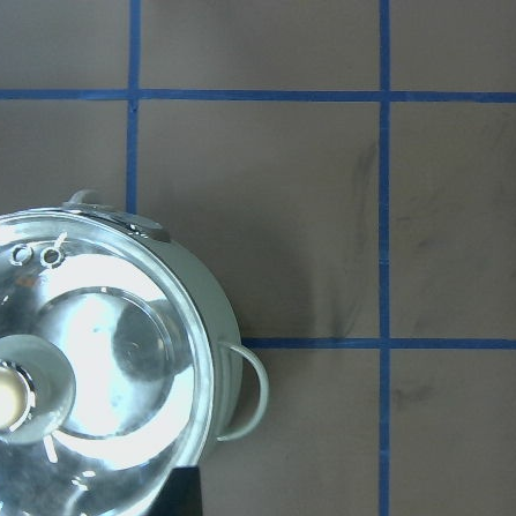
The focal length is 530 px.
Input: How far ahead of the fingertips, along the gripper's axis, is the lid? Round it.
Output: 18 centimetres.
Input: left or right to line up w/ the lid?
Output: Left.
